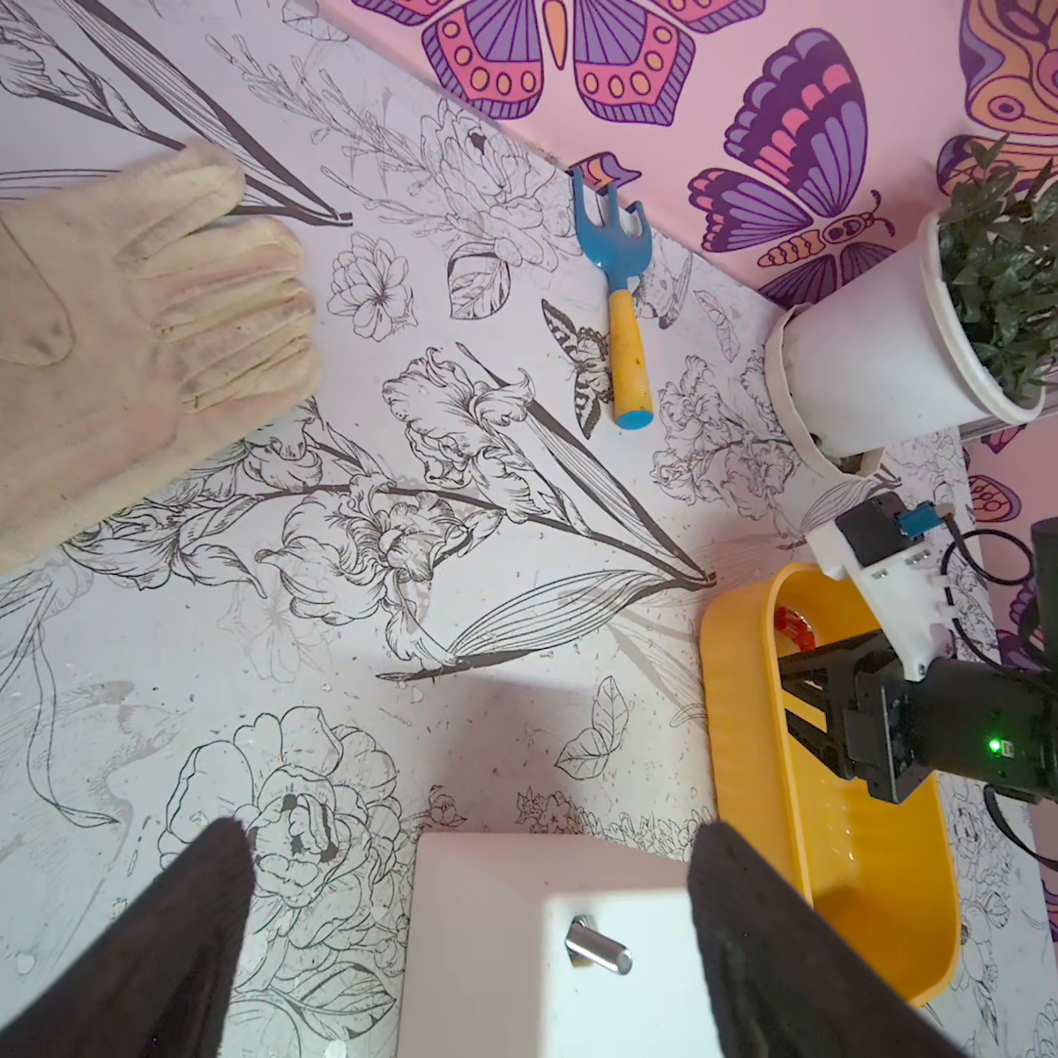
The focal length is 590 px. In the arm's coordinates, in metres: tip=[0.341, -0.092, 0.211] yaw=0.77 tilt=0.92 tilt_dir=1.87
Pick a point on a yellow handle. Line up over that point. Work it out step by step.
Yellow handle: at (636, 409)
Spot straight below the gripper: (244, 777)
Offset right in the picture ≈ 0.227 m
Offset up in the picture ≈ 0.212 m
Picture right, in the arm's axes = (cos(yaw), sin(yaw)) = (cos(0.77), sin(0.77)) = (0.718, 0.696)
Picture up, in the arm's axes = (-sin(yaw), cos(yaw)) = (-0.696, 0.718)
Move = offset right × picture right + offset up × picture up = 0.227 × (0.718, 0.696) + 0.212 × (-0.696, 0.718) = (0.015, 0.310) m
Goal = tip + move = (0.341, -0.092) + (0.015, 0.310) = (0.356, 0.218) m
Length of the move = √(0.015² + 0.310²) = 0.310 m
Lined up before the move (within 0.02 m)? 0.310 ≥ 0.02, so no
